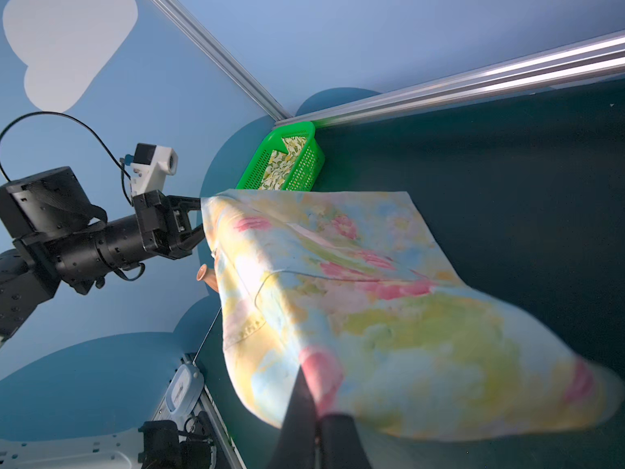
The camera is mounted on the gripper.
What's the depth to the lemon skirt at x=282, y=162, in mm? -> The depth is 803 mm.
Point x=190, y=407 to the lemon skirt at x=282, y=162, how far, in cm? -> 63.7 cm or so.
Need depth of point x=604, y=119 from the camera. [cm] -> About 35.3 cm from the camera.
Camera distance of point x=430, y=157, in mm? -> It's about 513 mm away.
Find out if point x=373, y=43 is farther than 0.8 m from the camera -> No.
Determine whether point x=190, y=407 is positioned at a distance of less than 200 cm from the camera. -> Yes.
